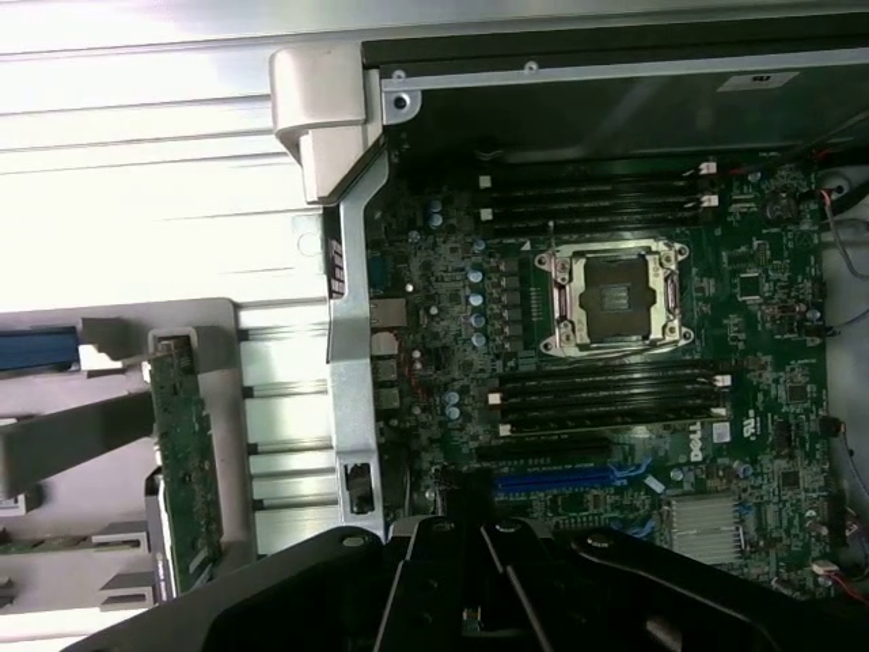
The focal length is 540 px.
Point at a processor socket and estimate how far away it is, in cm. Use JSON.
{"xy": [614, 288], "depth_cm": 35.0}
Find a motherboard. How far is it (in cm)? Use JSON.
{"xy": [599, 332], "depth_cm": 35.0}
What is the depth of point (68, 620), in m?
0.37
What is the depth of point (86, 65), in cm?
36.0
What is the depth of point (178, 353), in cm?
31.3
